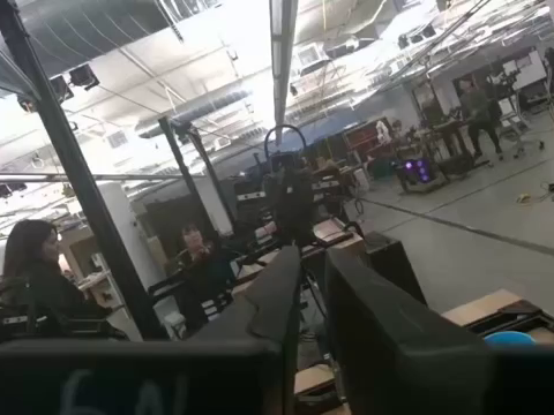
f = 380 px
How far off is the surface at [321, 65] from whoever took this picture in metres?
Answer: 4.97
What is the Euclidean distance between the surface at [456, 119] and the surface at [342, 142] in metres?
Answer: 1.48
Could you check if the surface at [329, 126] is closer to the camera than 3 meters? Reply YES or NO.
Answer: NO.
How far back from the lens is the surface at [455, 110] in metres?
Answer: 4.80
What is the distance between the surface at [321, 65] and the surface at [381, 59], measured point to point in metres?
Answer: 0.79
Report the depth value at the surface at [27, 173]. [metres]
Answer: 4.61
